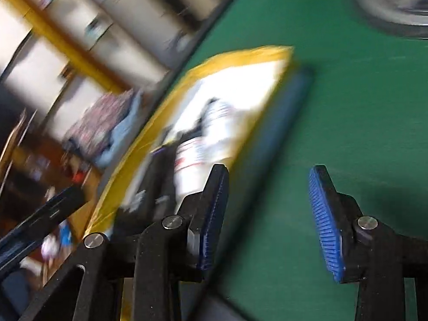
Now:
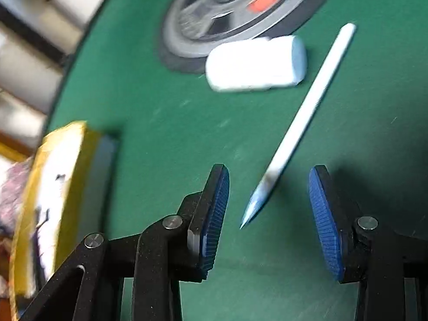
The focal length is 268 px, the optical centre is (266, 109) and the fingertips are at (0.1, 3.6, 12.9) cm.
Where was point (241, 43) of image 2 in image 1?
out of view
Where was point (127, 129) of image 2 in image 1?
[321, 69]
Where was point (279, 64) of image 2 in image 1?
out of view
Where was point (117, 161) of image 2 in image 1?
[308, 95]
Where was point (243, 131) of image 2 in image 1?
out of view
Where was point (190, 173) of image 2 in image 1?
[402, 116]
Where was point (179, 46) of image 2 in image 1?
[380, 11]
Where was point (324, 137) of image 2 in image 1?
out of view
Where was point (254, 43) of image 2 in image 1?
out of view
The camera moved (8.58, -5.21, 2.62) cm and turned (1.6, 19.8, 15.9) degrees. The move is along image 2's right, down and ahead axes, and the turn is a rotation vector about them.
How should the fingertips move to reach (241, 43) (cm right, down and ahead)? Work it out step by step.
Same point in image 1: out of view, so can't triangulate
Depth by eye: about 17.1 cm
Right of the camera = (x - centre x) * depth / focal length = (241 - 266) * 17.1 / 268 = -1.6 cm
Down from the camera = (y - centre y) * depth / focal length = (43 - 109) * 17.1 / 268 = -4.2 cm
Offset = (right, down, depth) - fingertips = (-1.6, -4.2, 17.1) - (0.1, 3.6, 12.9) = (-1.7, -7.8, 4.2) cm
Between the fingers? no
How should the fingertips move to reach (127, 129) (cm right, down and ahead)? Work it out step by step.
Same point in image 1: (321, 69)
Lens distortion: too large to triangulate
Depth by eye: about 23.4 cm
Right of the camera: about -13.5 cm
Down from the camera: about 1.9 cm
Offset = (right, down, depth) - fingertips = (-13.5, 1.9, 23.4) - (0.1, 3.6, 12.9) = (-13.6, -1.7, 10.5) cm
Between the fingers? no
